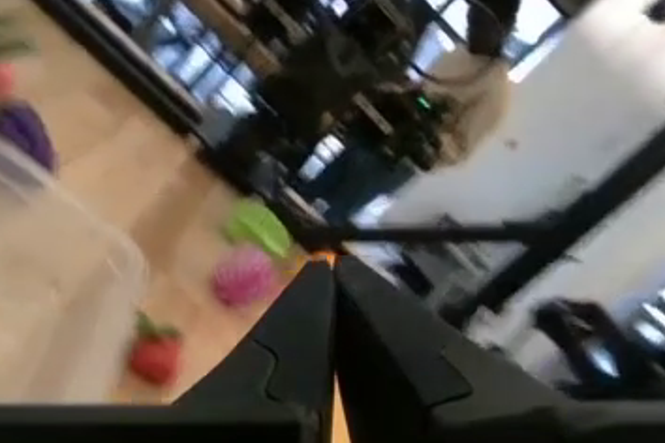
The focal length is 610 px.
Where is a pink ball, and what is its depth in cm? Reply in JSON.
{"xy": [243, 276], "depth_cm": 50.3}
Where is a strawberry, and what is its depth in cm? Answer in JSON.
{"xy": [156, 350], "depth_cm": 36.0}
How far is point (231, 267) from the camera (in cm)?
50.9
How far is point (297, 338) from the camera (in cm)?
7.3
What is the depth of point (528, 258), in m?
0.776
